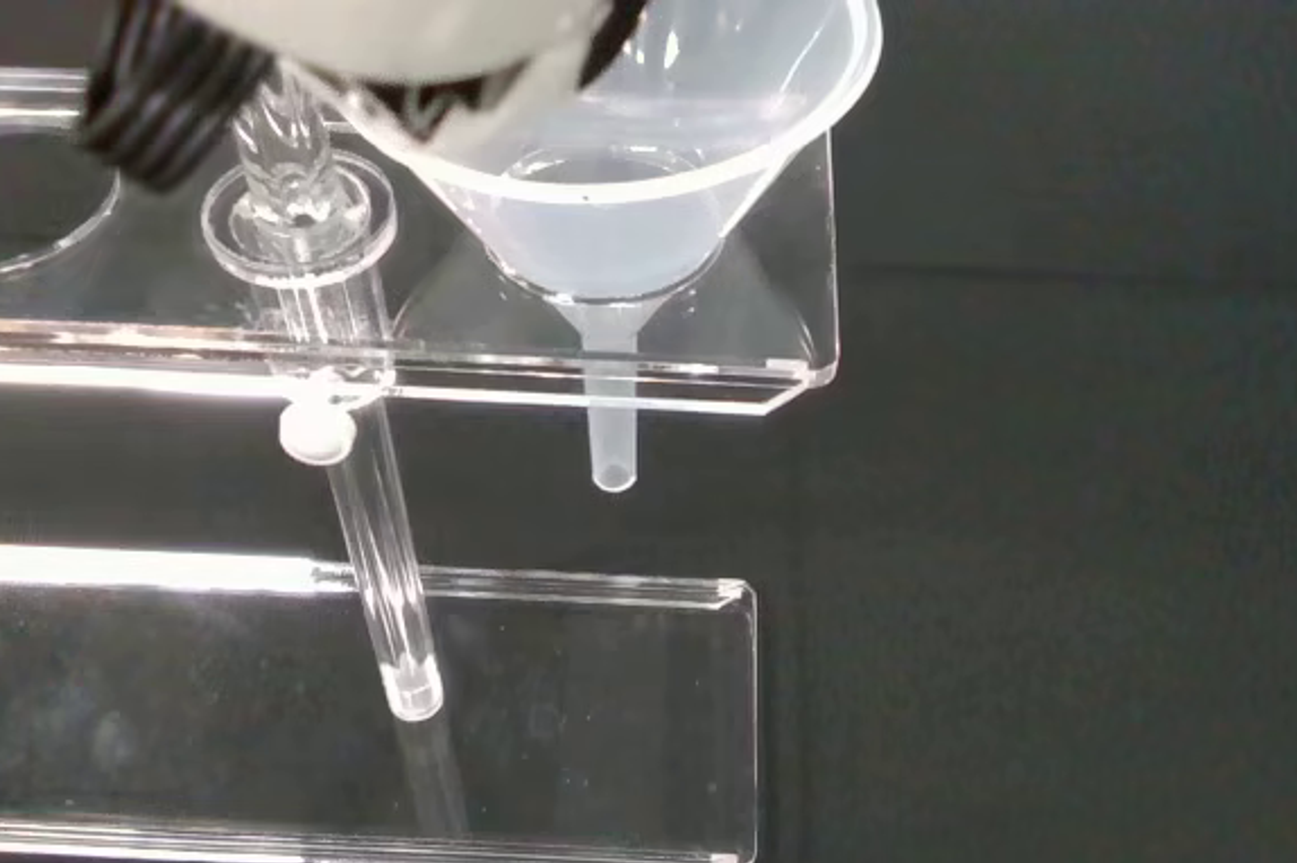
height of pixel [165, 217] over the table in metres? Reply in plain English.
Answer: It's 0.183 meters up.
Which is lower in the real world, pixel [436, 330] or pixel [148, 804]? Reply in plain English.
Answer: Pixel [148, 804] is lower.
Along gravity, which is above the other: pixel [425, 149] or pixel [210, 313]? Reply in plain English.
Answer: It's pixel [425, 149].
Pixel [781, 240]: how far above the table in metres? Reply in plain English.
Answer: Its height is 0.186 meters.
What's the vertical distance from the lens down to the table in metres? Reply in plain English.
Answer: The camera is at 0.351 meters.
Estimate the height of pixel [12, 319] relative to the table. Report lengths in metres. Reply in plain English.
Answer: It's 0.182 meters up.
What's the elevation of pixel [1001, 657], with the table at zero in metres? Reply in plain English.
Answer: Its height is 0.000 meters.
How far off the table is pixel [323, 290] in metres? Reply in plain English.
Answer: It's 0.182 meters up.
